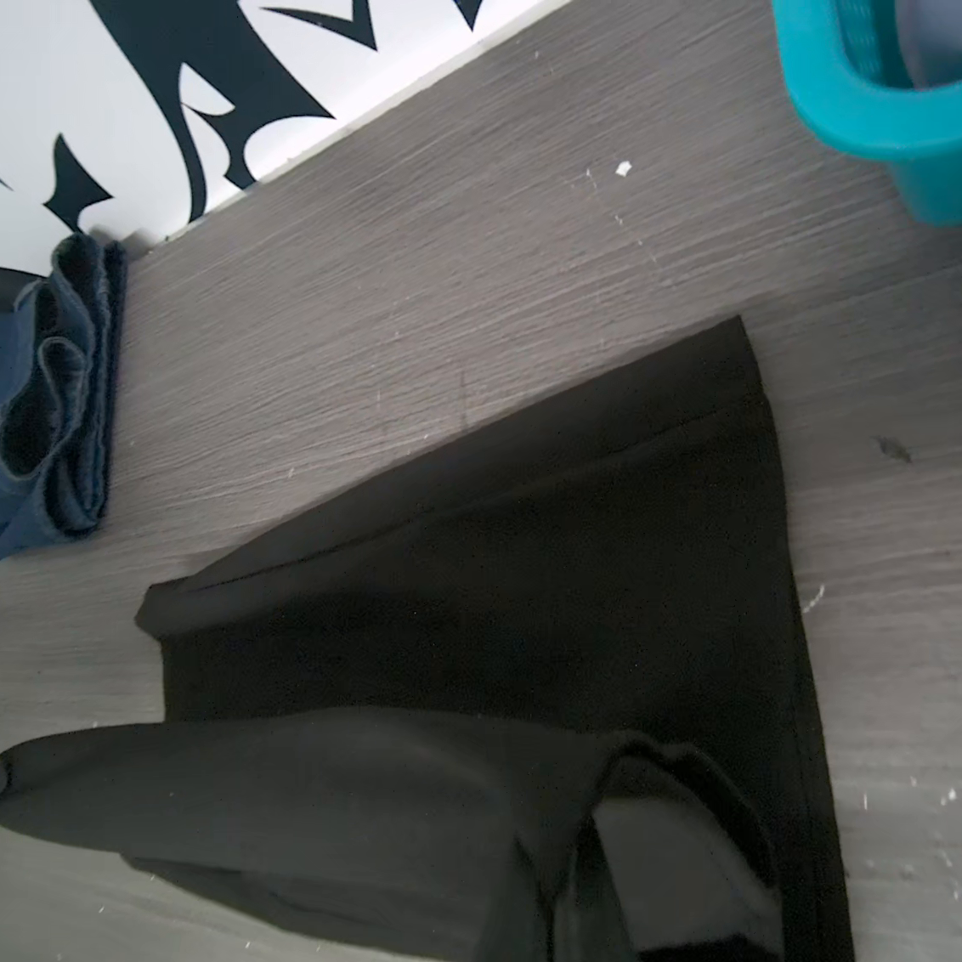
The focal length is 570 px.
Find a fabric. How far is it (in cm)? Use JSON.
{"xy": [19, 472], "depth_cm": 47.7}
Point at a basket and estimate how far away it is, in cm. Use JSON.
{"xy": [953, 132], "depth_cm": 12.5}
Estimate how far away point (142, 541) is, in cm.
46.5
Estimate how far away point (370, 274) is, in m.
0.37
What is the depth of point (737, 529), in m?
0.24
